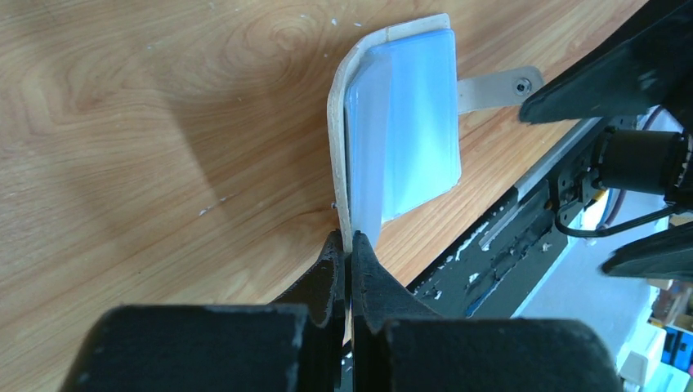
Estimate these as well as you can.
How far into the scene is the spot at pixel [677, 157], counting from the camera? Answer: 317 mm.
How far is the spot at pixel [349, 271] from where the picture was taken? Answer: 108 mm.
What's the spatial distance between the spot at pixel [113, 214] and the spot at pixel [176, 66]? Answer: 59 mm.
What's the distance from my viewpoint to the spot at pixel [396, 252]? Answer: 226 mm.
